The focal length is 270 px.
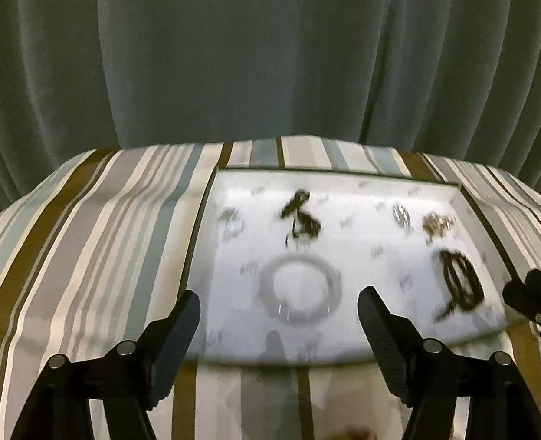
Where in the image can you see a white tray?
(363,339)

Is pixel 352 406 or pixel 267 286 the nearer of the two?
pixel 352 406

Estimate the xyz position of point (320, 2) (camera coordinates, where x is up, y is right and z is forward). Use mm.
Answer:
(461, 100, 416)

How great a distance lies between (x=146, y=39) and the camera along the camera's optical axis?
45.2cm

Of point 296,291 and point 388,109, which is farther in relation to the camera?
point 388,109

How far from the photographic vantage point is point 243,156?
396 millimetres

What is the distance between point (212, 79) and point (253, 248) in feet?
1.535

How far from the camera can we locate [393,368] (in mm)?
70

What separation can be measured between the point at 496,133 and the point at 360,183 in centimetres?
82.5

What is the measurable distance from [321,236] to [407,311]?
0.115 m

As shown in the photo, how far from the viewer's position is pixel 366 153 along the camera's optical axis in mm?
423

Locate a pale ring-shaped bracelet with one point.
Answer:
[300, 288]

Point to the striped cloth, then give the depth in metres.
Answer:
(81, 248), 0.243 metres

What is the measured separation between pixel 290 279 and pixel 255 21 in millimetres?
524

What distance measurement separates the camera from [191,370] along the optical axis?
0.168 m

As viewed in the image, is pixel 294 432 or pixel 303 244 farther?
pixel 303 244

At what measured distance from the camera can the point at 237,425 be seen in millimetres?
141

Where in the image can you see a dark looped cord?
[460,282]

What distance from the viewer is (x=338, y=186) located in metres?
0.309

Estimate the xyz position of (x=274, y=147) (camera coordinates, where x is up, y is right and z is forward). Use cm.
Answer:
(11.4, 0.6, 40.7)

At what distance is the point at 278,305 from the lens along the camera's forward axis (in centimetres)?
21.1

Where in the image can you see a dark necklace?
(300, 217)
